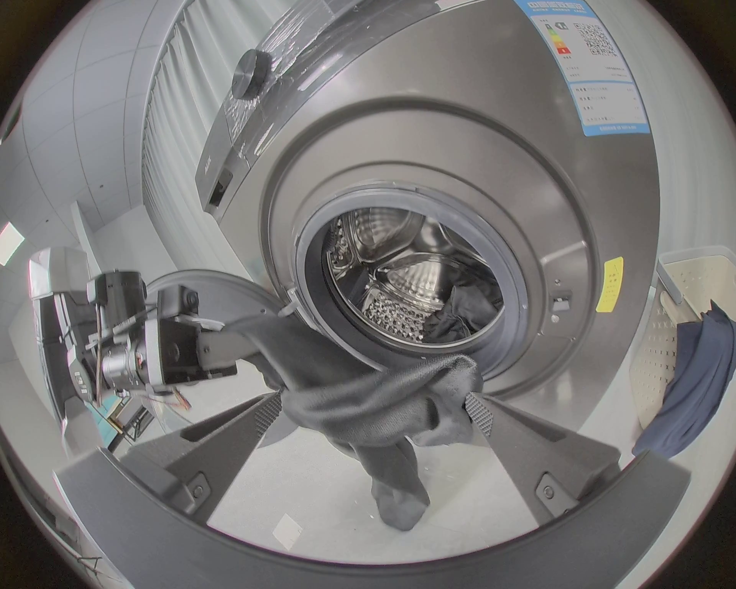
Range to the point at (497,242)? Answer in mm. 140 mm
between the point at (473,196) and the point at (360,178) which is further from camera The point at (360,178)
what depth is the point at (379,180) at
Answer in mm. 162 mm
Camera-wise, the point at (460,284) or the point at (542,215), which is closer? The point at (542,215)
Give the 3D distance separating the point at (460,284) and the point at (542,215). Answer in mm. 427 mm
